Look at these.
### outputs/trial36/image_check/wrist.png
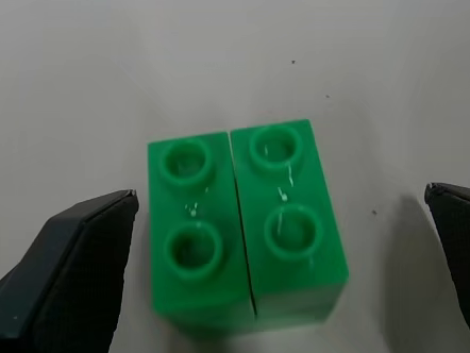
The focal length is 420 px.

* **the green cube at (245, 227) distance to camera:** 7.9 centimetres
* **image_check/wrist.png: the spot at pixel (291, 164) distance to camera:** 8.2 centimetres
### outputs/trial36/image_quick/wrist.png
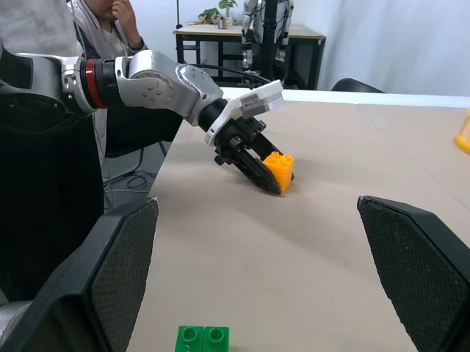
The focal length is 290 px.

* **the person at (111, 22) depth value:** 99.8 centimetres
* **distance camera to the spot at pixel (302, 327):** 20.3 centimetres
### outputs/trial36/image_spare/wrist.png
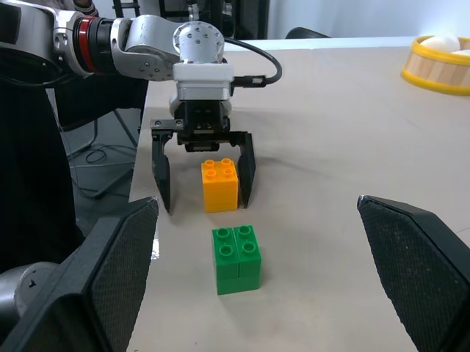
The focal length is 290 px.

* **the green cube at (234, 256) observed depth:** 18.7 centimetres
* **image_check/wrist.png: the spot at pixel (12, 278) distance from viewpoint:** 6.3 centimetres
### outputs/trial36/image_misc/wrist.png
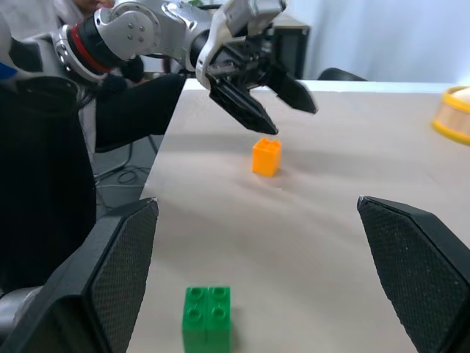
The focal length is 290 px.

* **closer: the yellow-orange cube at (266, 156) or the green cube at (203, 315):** the green cube
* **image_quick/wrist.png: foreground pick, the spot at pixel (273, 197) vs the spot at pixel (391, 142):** the spot at pixel (273, 197)
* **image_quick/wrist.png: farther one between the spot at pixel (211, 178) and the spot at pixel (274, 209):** the spot at pixel (211, 178)
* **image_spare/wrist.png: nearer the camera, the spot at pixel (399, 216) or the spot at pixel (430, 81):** the spot at pixel (399, 216)
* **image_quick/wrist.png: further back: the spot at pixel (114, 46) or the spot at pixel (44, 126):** the spot at pixel (114, 46)
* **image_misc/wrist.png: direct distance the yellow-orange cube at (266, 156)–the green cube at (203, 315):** 22.1 centimetres
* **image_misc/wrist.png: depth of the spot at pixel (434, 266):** 6.5 centimetres
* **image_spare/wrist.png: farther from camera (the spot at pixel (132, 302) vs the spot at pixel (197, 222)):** the spot at pixel (197, 222)
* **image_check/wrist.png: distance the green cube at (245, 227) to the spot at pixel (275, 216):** 0.7 centimetres
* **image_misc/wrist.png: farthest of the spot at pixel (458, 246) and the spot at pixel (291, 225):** the spot at pixel (291, 225)
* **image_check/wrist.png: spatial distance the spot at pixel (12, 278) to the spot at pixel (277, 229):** 4.4 centimetres
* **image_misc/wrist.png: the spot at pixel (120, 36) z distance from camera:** 30.7 centimetres
